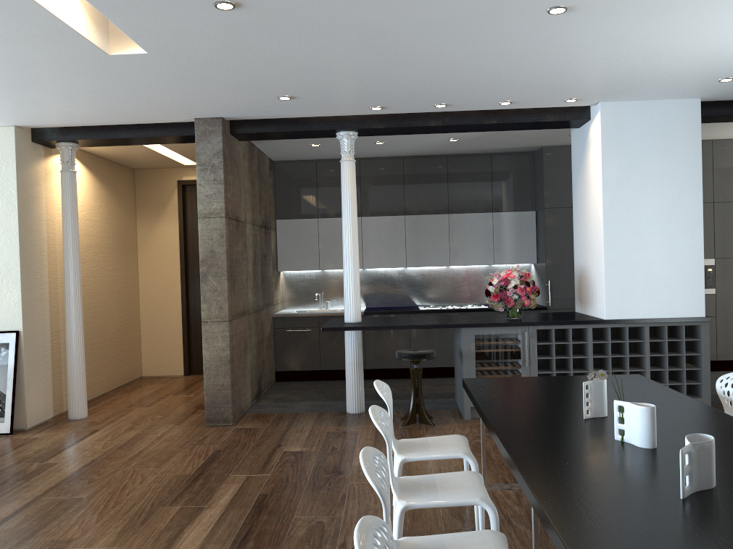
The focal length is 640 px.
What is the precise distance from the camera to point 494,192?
8780mm

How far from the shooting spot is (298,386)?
8190 mm

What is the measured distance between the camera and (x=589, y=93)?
5.75 m

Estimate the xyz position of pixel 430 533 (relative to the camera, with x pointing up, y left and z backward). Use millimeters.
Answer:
(-1469, -361, -3641)

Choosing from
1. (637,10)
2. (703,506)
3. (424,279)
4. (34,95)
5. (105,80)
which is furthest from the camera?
(424,279)

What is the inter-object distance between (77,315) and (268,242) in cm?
253

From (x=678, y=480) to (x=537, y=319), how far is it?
4143mm

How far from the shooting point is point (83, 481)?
474 centimetres

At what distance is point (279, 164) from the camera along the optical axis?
888cm

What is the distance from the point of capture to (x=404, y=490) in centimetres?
312

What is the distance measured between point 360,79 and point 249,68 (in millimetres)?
888

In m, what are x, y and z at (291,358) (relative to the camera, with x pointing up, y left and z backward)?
(-1.12, 1.00, -8.51)

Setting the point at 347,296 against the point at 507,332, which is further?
the point at 347,296

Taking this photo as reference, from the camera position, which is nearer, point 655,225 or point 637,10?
point 637,10

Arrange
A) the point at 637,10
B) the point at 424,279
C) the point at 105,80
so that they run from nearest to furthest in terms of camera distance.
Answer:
the point at 637,10
the point at 105,80
the point at 424,279

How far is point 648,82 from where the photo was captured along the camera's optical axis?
5.42m

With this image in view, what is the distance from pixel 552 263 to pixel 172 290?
5290 mm

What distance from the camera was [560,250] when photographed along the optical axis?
835cm

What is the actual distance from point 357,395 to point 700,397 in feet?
10.9

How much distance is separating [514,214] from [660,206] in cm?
281

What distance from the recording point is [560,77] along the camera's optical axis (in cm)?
521

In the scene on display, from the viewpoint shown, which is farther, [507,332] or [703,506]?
[507,332]

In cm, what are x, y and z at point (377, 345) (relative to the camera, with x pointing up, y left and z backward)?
(-94, -14, -846)
